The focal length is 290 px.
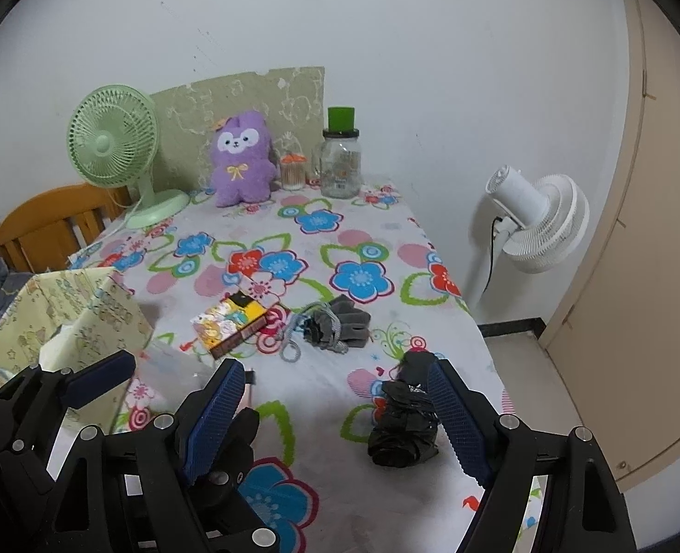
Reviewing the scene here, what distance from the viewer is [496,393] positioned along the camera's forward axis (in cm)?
23.0

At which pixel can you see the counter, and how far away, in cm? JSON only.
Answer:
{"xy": [384, 230], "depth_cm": 46.7}

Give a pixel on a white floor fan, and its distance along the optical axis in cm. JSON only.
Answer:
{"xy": [532, 212], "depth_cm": 56.1}

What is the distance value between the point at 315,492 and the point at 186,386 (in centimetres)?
14.6

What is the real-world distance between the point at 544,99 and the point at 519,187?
348 millimetres

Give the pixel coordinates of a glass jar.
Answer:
(340, 161)

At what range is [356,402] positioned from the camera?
9.09 inches

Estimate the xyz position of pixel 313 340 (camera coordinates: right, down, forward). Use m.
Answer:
(-0.025, 0.060, 0.262)

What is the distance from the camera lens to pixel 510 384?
0.995 metres

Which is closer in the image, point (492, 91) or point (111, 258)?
point (111, 258)

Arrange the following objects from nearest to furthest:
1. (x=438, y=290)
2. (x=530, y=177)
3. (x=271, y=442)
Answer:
(x=271, y=442) → (x=438, y=290) → (x=530, y=177)

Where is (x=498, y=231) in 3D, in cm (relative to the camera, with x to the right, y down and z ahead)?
(39.9, -11.6, 63.6)

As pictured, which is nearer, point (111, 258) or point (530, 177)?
point (111, 258)

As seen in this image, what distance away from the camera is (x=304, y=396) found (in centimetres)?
23.5

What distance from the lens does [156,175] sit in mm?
613

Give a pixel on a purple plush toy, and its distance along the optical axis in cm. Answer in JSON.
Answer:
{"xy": [243, 159], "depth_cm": 52.1}

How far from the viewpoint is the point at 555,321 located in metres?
1.038

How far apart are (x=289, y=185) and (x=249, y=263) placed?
0.286m

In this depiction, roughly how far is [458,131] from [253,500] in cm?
80.5

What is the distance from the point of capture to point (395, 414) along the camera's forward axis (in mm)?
195

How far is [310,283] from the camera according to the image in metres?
0.356

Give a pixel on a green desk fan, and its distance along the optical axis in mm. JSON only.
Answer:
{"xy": [116, 147], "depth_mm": 361}
